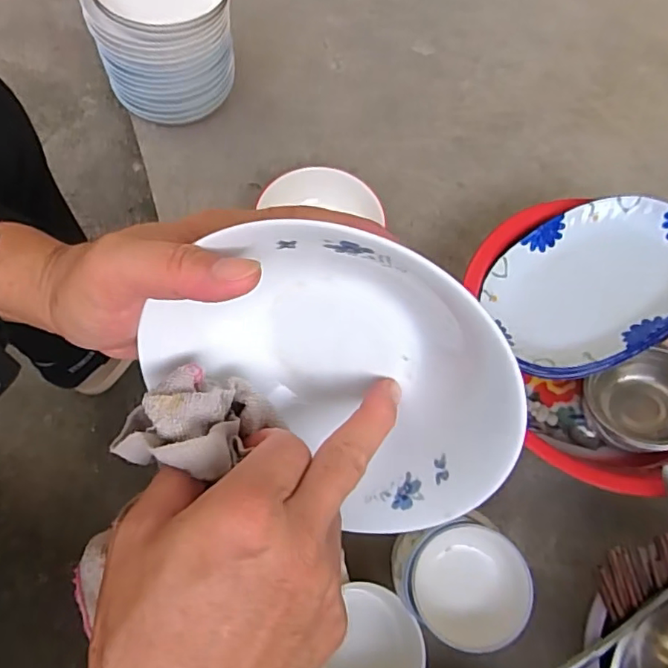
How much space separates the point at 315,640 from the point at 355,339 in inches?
5.45

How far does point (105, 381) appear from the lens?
78.0 cm

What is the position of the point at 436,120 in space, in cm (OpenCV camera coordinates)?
(17.3, -36.5, 96.0)

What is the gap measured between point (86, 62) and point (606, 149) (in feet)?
3.107

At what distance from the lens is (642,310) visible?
67.5 cm

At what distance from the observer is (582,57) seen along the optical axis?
101.0cm

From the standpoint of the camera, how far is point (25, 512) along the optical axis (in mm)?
725

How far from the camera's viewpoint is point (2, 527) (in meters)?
0.711

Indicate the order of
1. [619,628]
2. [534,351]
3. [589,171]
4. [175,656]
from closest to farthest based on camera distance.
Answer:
[175,656]
[619,628]
[534,351]
[589,171]

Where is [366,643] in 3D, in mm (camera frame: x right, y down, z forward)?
(34, 342, 618)

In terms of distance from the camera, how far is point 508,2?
3.393 feet

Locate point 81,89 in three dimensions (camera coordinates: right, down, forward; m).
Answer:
(-0.469, -0.453, 0.997)

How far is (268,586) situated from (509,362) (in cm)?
12.3

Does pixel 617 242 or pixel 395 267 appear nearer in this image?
pixel 395 267

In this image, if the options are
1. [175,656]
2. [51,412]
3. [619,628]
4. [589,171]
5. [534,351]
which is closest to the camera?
[175,656]

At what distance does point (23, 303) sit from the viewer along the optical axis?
258 millimetres

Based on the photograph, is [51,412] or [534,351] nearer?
[534,351]

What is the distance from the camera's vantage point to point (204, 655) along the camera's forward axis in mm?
194

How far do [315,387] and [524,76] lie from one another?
2.934 ft

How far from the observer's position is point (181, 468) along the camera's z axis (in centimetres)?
24.6

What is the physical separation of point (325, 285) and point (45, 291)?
0.438 feet

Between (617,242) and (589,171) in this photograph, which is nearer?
(617,242)

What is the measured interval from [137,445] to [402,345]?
13.7cm
